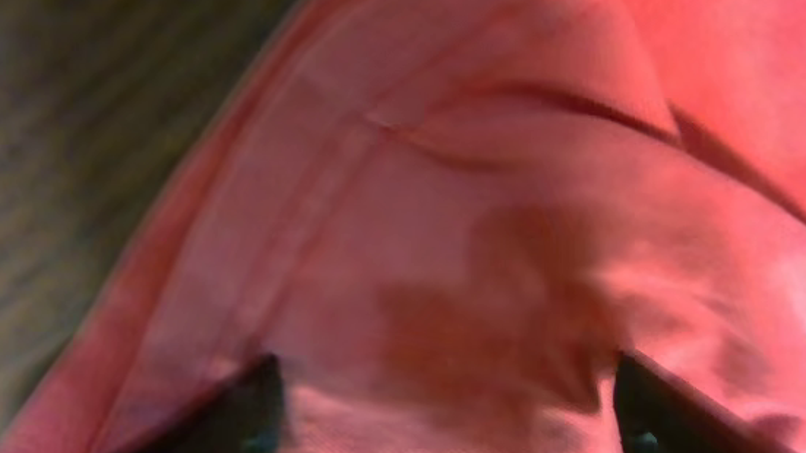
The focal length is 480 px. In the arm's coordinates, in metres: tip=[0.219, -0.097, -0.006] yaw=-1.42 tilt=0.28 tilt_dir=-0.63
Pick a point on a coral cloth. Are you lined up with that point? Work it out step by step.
Coral cloth: at (546, 161)
Going straight down, the gripper lands at: (434, 367)
Offset right in the image ≈ 0.023 m
Offset up in the image ≈ 0.045 m
Image right, in the arm's axes = (cos(yaw), sin(yaw)) = (cos(-1.42), sin(-1.42)) = (0.150, -0.989)
Image up, in the arm's axes = (-sin(yaw), cos(yaw)) = (0.989, 0.150)
Move = offset right × image right + offset up × image up = 0.023 × (0.150, -0.989) + 0.045 × (0.989, 0.150) = (0.048, -0.016) m
Target = tip + move = (0.219, -0.097) + (0.048, -0.016) = (0.267, -0.113) m
Distance to move = √(0.048² + (-0.016)²) = 0.051 m
Lined up (within 0.02 m)? 0.051 ≥ 0.02, so no
